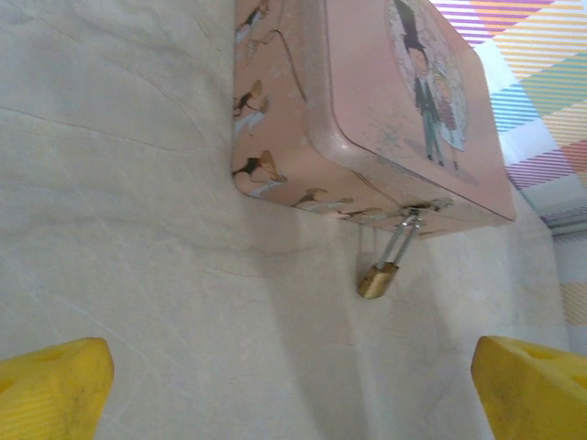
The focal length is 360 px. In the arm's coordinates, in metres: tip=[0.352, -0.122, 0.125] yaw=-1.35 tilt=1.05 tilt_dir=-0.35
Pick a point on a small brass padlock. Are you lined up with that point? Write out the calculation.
Small brass padlock: at (378, 280)
Where the gripper would land if lowered vertically: (133, 358)
Gap right in the image ≈ 0.164 m
Gap up in the image ≈ 0.054 m
Image right, in the arm's axes = (cos(yaw), sin(yaw)) = (cos(-1.35), sin(-1.35)) = (0.219, -0.976)
Image up, in the arm's axes = (-sin(yaw), cos(yaw)) = (0.976, 0.219)
Move = gap right × image right + gap up × image up = 0.164 × (0.219, -0.976) + 0.054 × (0.976, 0.219) = (0.089, -0.148) m
Target = tip + move = (0.352, -0.122) + (0.089, -0.148) = (0.441, -0.270) m
Distance to move = √(0.089² + (-0.148)²) = 0.173 m
Lined up (within 0.02 m)? 0.173 ≥ 0.02, so no
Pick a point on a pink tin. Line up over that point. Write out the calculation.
Pink tin: at (367, 102)
Where the gripper would land if lowered vertically: (133, 358)
Gap right in the image ≈ 0.068 m
Gap up in the image ≈ 0.126 m
Image right, in the arm's axes = (cos(yaw), sin(yaw)) = (cos(-1.35), sin(-1.35)) = (0.219, -0.976)
Image up, in the arm's axes = (-sin(yaw), cos(yaw)) = (0.976, 0.219)
Move = gap right × image right + gap up × image up = 0.068 × (0.219, -0.976) + 0.126 × (0.976, 0.219) = (0.138, -0.039) m
Target = tip + move = (0.352, -0.122) + (0.138, -0.039) = (0.490, -0.161) m
Distance to move = √(0.138² + (-0.039)²) = 0.143 m
Lined up already (within 0.02 m)? 0.143 ≥ 0.02, so no
